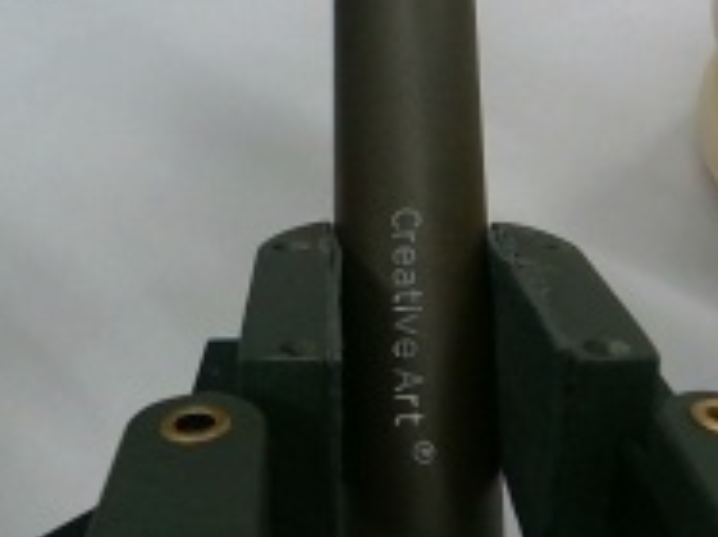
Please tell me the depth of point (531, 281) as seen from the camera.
Roughly 7.9 cm

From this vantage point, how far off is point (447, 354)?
Roughly 8.2 cm

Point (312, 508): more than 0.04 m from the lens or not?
Yes

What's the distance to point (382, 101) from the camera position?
Roughly 9.0 cm

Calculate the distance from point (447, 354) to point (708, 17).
Roughly 24.5 cm

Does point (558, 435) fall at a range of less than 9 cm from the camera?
Yes

